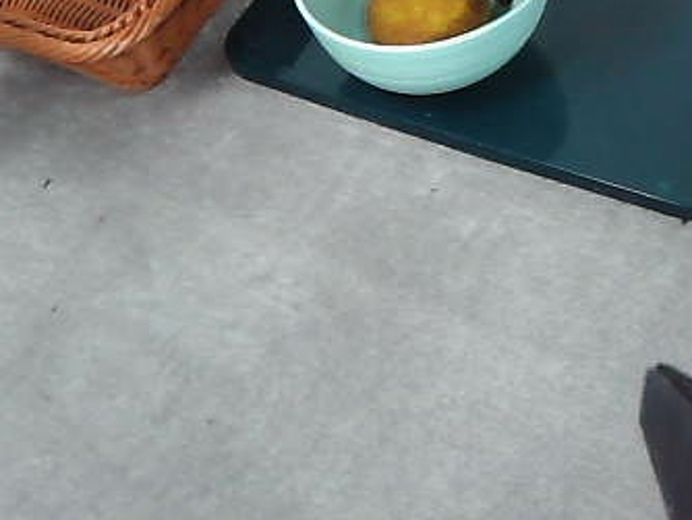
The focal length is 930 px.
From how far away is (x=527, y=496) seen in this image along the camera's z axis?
340 mm

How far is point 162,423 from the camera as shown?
380mm

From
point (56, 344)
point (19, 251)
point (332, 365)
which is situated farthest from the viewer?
point (19, 251)

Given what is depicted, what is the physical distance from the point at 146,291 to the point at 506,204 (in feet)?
0.535

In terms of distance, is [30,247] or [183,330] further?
[30,247]

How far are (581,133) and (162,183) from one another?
0.643 ft

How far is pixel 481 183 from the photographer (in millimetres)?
412

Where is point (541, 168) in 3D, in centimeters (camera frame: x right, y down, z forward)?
(8.4, -4.0, 40.6)

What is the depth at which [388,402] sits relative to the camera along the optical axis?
367mm

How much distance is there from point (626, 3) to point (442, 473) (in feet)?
0.796

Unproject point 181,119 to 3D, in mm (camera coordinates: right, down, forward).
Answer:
(-84, -72, 468)

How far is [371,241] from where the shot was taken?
0.407 m

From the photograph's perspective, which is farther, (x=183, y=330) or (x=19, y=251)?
(x=19, y=251)

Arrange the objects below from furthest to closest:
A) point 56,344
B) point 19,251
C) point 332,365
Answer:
point 19,251
point 56,344
point 332,365

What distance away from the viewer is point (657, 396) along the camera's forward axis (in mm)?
121

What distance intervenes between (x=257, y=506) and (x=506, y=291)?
128 mm

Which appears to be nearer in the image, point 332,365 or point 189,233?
point 332,365

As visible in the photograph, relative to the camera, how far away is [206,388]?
385mm

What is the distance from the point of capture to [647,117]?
16.08 inches

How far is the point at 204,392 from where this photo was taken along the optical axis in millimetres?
384

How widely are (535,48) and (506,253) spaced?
0.112 m

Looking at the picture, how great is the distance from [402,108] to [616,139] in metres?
0.097

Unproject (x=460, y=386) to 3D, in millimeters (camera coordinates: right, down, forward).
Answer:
(44, 48, 366)
